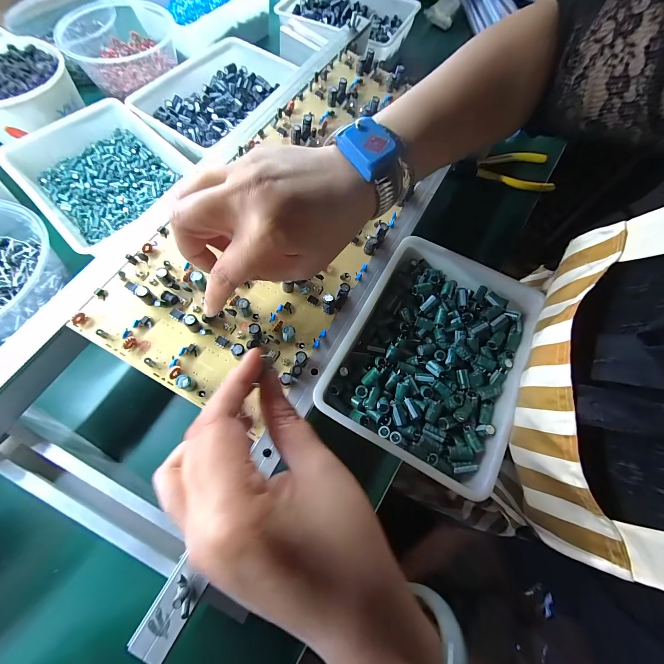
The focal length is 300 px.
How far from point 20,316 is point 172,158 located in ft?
0.732

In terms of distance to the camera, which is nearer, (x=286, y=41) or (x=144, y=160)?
(x=144, y=160)

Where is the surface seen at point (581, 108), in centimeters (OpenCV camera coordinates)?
(19.4, -17.4, 23.0)

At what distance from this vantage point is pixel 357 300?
27.5 cm

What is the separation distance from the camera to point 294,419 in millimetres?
160

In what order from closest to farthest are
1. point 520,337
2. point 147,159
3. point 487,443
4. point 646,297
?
point 646,297, point 487,443, point 520,337, point 147,159

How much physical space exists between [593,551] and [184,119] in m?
0.577

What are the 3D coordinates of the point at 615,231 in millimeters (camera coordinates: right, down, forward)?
(186, -66, 195)

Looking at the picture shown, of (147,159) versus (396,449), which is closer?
(396,449)

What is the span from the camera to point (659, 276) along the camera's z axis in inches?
6.78

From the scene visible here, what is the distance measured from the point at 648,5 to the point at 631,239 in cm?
14.6

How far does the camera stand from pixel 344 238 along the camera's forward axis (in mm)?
219

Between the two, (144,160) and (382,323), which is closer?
(382,323)

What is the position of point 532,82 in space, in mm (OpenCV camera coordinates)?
(160, -199, 236)

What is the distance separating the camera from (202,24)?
0.454 meters

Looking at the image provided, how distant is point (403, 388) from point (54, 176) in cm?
46.4

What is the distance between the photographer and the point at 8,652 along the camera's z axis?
22.0cm

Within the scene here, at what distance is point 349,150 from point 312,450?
18.8 centimetres

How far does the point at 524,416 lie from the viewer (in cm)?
20.6

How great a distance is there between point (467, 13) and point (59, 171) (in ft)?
2.445

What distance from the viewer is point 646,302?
17.5 centimetres

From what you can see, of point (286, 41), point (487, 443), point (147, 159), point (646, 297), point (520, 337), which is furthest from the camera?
point (286, 41)

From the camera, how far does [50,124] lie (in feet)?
1.131
